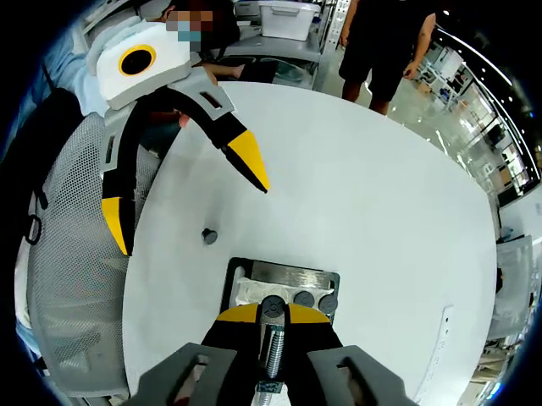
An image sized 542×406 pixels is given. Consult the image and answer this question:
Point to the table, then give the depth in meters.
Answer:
[364,186], 0.259 meters

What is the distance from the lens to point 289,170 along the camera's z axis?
0.838ft

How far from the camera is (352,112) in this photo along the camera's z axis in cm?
32.3

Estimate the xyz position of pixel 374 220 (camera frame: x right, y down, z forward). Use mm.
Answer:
(154, 8, 242)

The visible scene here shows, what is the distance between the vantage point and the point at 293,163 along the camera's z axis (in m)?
0.260

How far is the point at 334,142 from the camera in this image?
0.284 m

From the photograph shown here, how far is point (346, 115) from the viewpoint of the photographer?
0.317 m

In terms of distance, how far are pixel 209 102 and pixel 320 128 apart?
234 mm

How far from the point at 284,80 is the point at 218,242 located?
1.195 meters

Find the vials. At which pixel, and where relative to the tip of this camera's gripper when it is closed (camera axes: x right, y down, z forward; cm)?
(303,298), offset (2.2, 1.2, 1.9)

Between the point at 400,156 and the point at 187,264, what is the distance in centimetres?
43.6

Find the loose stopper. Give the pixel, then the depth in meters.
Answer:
(210, 236), 0.204 meters

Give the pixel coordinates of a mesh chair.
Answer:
(58,280)

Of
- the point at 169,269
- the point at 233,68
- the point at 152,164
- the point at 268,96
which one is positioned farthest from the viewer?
the point at 233,68

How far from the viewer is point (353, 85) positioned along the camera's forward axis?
3.114 ft

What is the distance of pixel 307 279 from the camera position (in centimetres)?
16.4

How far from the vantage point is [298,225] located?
0.229 meters

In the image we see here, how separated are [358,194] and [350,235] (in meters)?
0.070

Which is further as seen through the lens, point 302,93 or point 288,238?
point 302,93

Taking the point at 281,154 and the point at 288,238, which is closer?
the point at 288,238

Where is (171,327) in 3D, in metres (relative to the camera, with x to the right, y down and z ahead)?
(-0.133, 0.147, 0.170)
